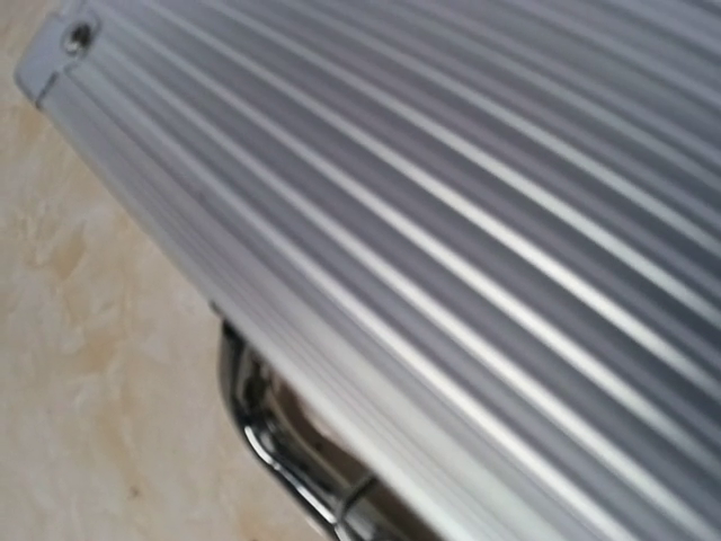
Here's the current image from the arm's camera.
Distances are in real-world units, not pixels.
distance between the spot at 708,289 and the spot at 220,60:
6.5cm
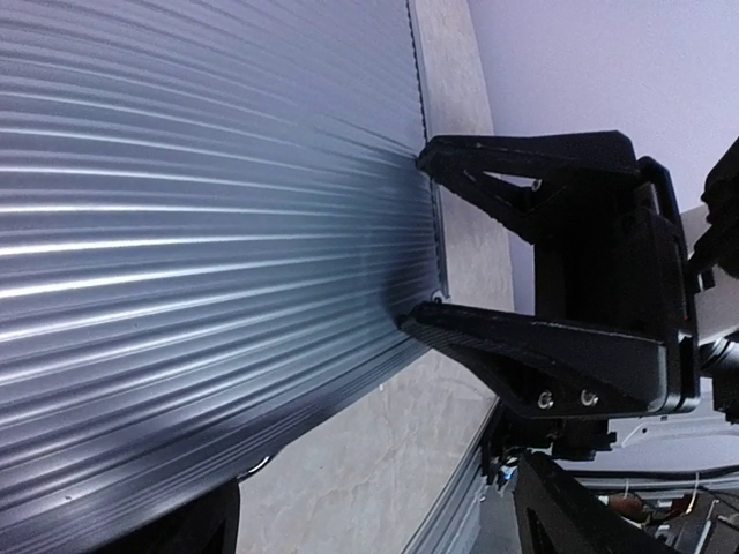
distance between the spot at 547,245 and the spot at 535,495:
11.3cm
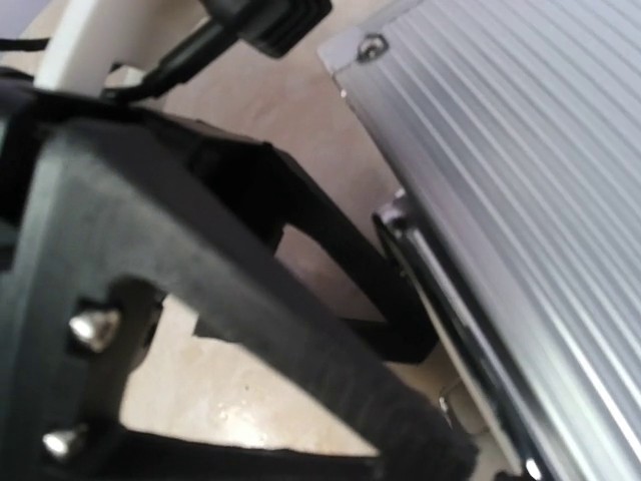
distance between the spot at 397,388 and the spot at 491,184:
5.6cm
